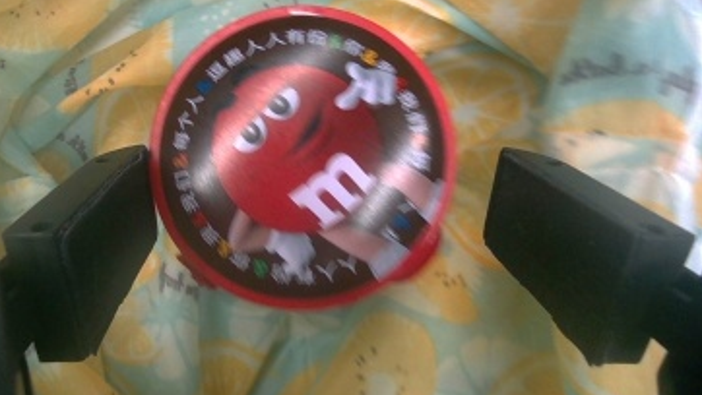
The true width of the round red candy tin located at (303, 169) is 5.9 cm.
